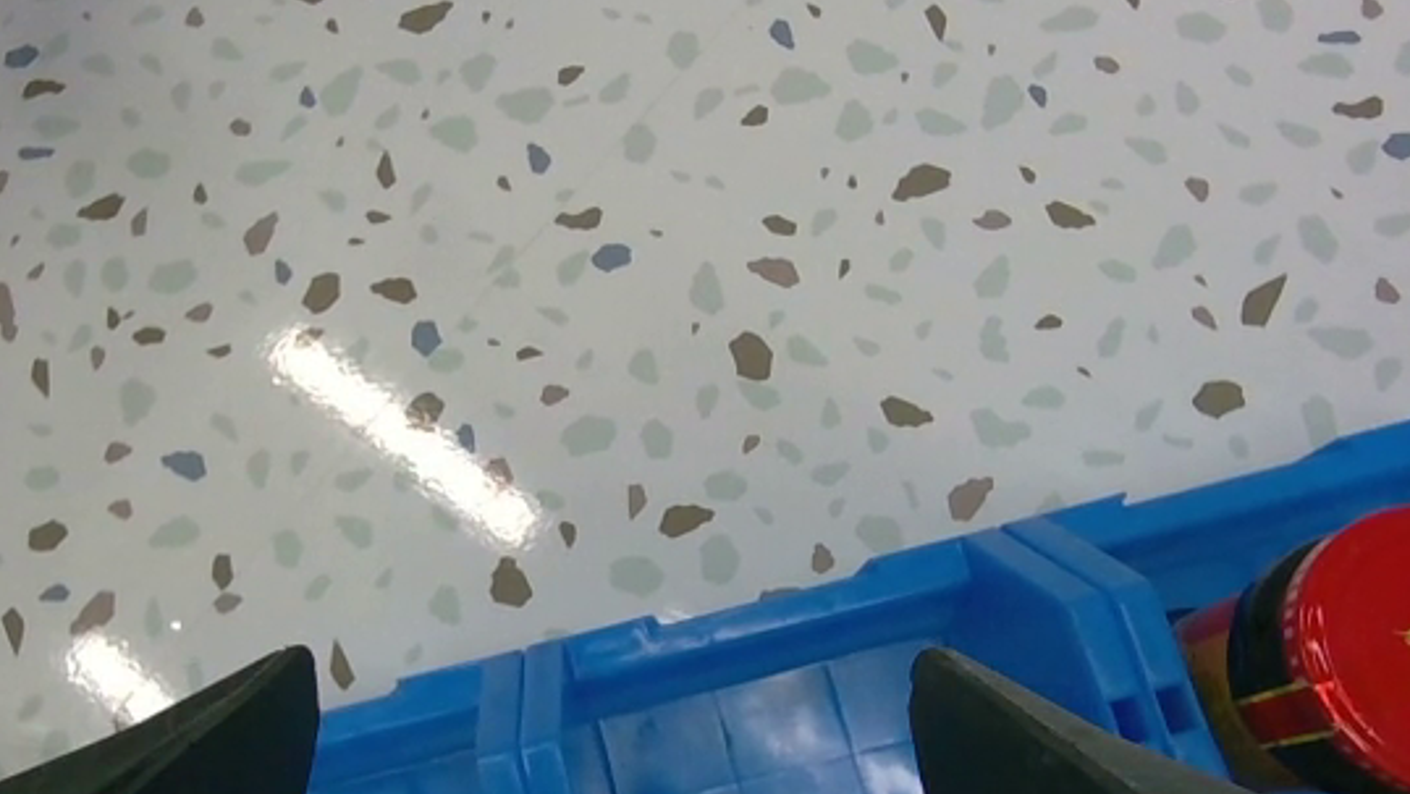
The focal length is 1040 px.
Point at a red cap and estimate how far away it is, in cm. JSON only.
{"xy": [1361, 619], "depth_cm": 22.3}
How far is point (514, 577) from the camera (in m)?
0.384
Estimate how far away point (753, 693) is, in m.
0.363
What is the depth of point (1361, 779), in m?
0.225
